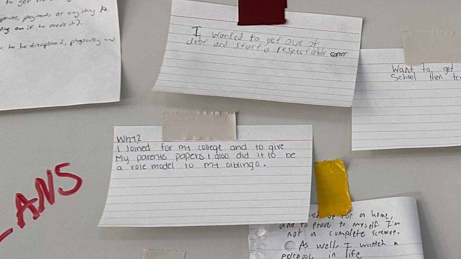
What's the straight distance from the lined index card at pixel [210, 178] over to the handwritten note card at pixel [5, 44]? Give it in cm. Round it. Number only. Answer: 15
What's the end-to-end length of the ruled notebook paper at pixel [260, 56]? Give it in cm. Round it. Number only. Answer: 12
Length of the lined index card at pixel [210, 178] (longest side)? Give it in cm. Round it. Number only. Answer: 13
